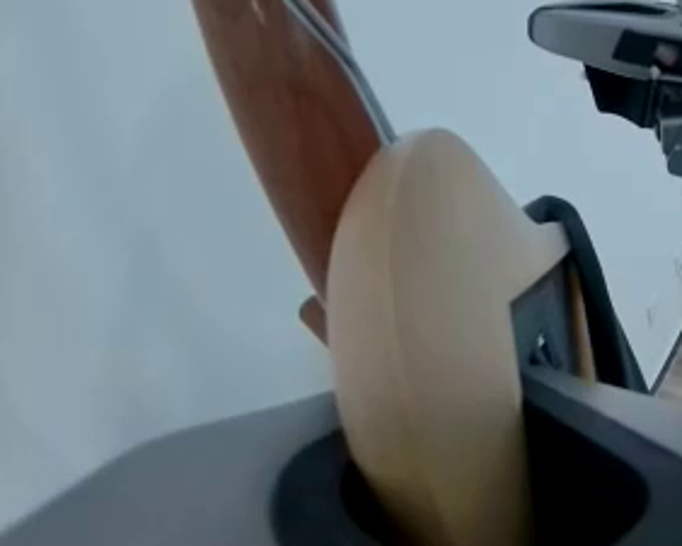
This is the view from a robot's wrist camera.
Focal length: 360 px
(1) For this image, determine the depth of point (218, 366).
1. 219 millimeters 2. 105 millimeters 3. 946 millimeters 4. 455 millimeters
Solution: 4
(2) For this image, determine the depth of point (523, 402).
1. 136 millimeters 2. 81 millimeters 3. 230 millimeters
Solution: 2
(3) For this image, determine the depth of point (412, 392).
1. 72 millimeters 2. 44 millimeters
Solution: 1
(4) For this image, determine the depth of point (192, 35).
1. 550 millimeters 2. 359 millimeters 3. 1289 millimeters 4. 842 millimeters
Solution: 2
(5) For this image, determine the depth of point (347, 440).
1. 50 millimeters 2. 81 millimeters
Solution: 2
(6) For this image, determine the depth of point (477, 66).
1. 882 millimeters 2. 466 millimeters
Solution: 2
